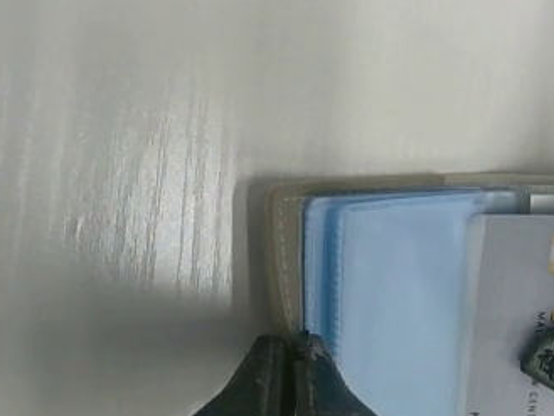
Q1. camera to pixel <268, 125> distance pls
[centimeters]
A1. 14.6 centimeters

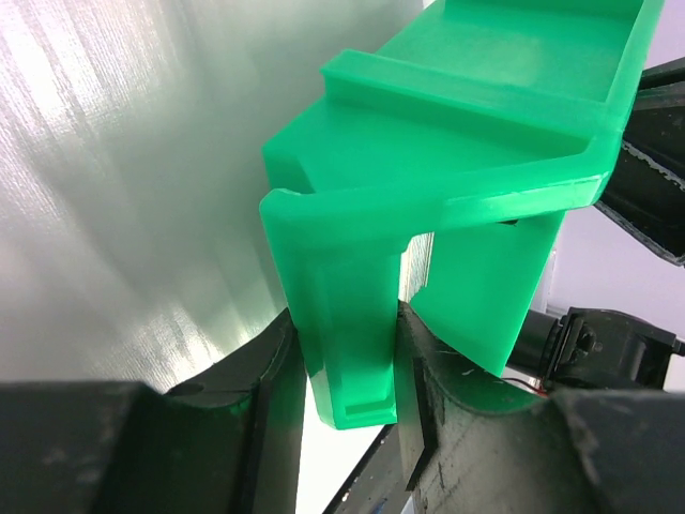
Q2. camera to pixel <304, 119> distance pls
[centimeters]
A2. 11.6 centimeters

